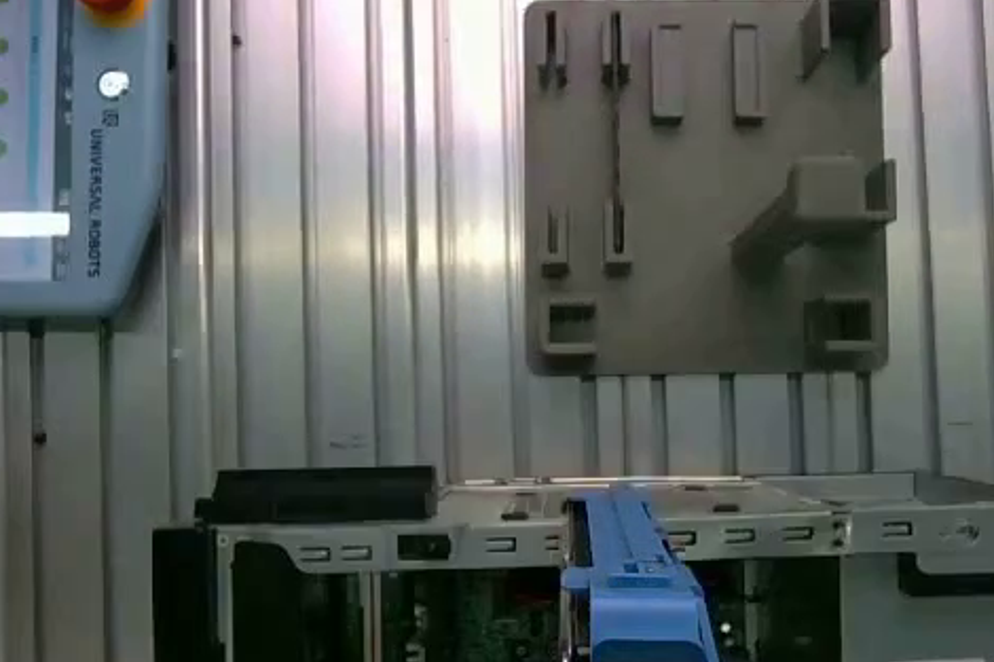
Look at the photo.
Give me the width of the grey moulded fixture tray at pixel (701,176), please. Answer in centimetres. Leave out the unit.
20.4

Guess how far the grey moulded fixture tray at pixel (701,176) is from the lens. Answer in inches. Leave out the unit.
19.0

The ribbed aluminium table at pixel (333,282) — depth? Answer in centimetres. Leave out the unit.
48.8

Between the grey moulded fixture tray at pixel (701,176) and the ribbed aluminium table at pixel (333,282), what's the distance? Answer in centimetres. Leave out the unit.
22.1

